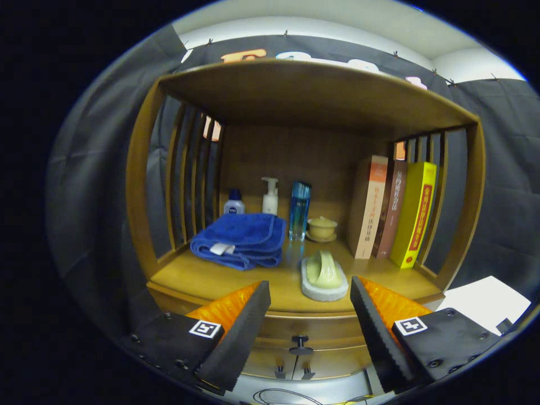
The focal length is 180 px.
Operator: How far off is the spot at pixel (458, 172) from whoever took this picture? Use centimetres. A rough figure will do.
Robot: 56 cm
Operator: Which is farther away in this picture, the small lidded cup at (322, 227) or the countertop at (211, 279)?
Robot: The small lidded cup
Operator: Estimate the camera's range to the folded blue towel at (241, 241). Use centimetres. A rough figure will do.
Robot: 36 cm
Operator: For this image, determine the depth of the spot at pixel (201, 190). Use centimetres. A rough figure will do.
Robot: 48 cm
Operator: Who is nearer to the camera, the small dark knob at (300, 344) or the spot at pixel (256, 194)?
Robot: The small dark knob at (300, 344)
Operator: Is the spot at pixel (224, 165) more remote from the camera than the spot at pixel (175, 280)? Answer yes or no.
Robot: Yes
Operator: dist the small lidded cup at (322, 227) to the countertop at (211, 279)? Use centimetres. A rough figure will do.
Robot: 31 cm
